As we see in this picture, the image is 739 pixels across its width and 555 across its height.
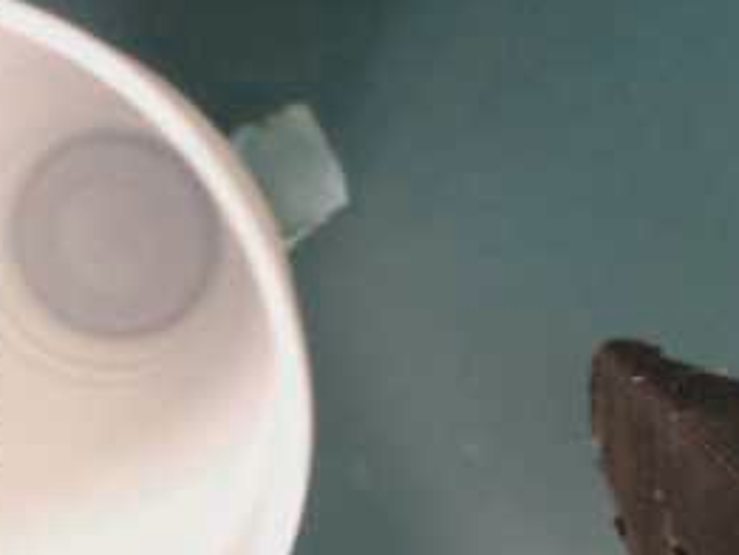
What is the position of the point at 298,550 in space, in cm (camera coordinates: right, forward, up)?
(-1.0, 24.4, -3.8)

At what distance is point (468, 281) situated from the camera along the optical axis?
0.234 metres

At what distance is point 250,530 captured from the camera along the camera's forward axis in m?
0.186

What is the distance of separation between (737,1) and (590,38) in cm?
1.9

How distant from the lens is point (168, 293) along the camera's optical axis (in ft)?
0.775

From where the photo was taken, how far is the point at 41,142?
0.764ft

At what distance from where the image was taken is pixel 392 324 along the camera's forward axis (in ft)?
0.775

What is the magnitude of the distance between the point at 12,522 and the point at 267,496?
41mm

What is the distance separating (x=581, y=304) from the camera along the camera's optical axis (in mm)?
232

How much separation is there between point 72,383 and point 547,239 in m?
0.065

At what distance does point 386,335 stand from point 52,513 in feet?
0.169

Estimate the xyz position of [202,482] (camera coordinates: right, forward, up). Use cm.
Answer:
(-2.0, 20.8, -2.4)

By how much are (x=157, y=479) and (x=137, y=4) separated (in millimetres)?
63

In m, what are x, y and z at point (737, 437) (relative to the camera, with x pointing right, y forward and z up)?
(0.020, 0.098, -0.009)

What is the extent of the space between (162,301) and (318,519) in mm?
37

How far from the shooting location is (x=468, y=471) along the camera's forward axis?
23.8cm

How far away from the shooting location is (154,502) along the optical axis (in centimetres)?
21.0

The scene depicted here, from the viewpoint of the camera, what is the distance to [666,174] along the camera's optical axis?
8.98 inches
